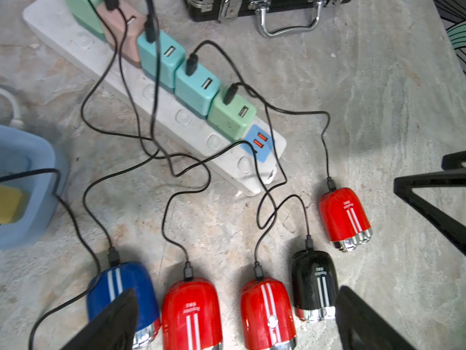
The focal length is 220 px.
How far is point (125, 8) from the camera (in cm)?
20.1
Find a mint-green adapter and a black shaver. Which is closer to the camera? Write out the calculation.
Mint-green adapter: at (233, 114), depth: about 20.8 cm
Black shaver: at (315, 282), depth: about 23.9 cm
Depths: 20.8 < 23.9
Closer to the camera: mint-green adapter
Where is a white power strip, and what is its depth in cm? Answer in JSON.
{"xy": [186, 120], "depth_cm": 23.9}
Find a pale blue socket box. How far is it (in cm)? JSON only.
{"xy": [31, 221], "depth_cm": 18.5}
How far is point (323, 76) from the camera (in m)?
0.343
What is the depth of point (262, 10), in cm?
30.0
